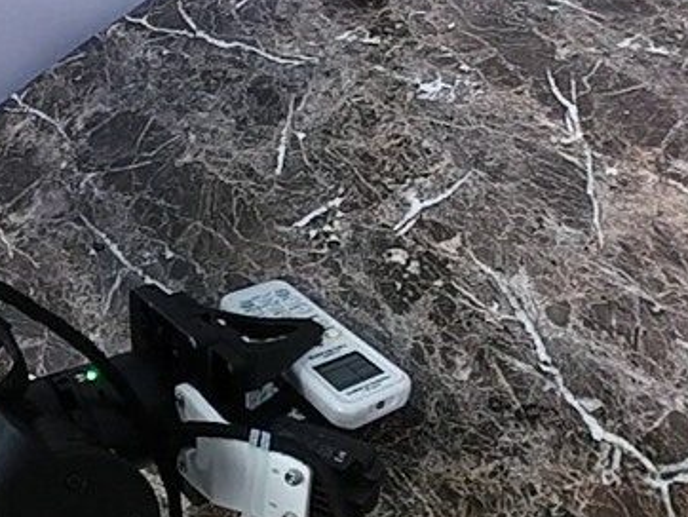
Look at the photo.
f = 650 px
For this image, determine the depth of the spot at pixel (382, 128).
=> 492 mm
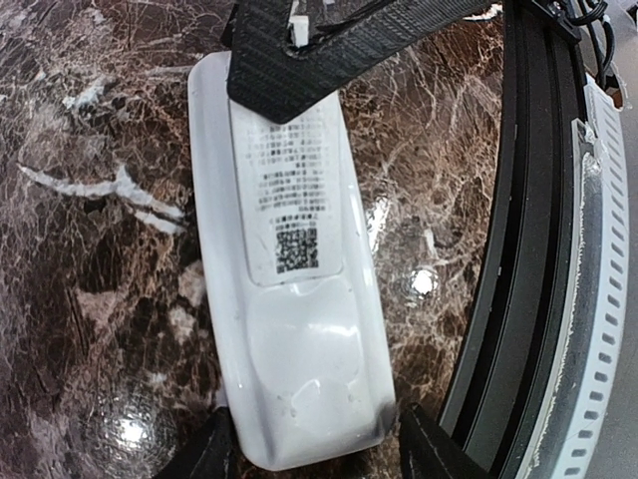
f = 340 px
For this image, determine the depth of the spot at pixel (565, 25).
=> 181 mm
